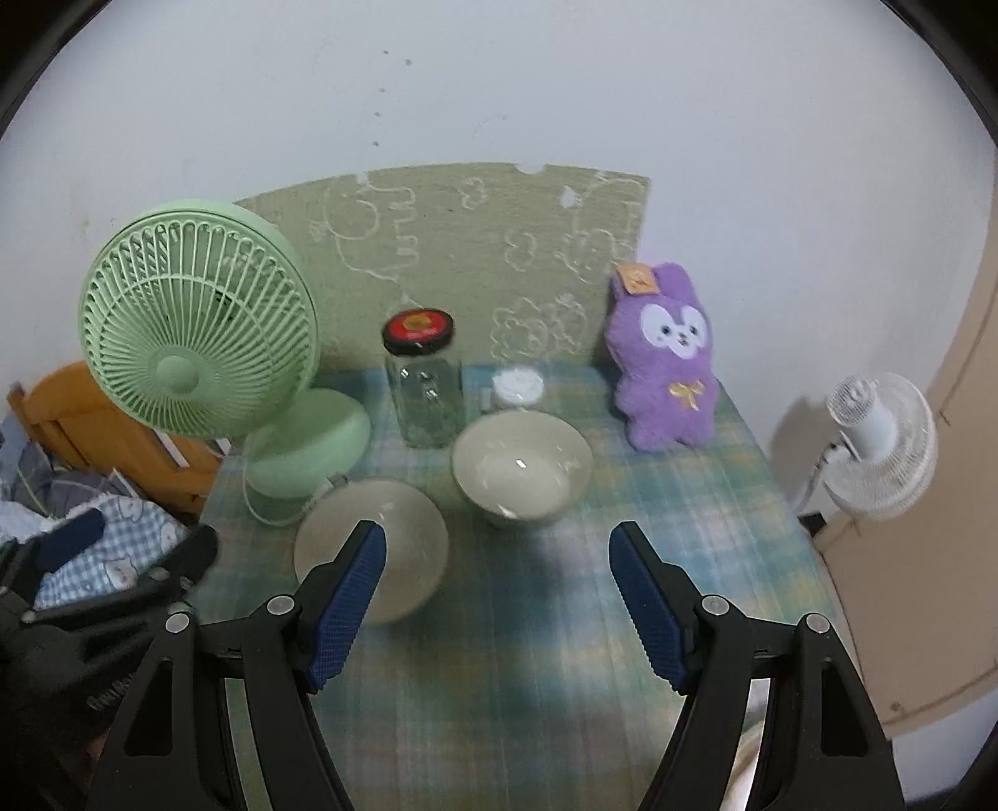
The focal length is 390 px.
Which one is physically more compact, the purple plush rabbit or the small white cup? small white cup
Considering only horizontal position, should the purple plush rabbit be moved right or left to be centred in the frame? left
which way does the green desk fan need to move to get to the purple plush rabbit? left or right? right
